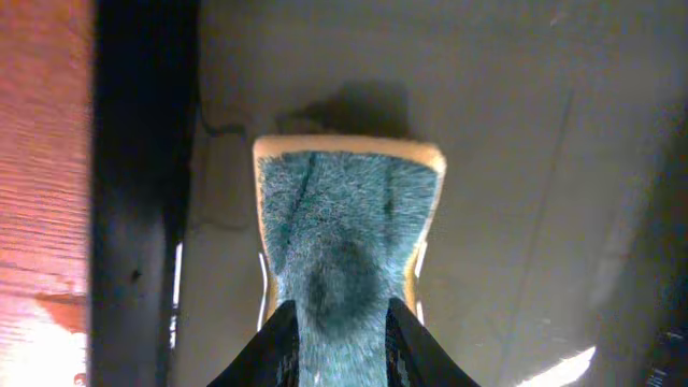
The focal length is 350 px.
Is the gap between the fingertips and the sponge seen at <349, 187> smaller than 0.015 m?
No.
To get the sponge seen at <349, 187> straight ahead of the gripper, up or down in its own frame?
Up.
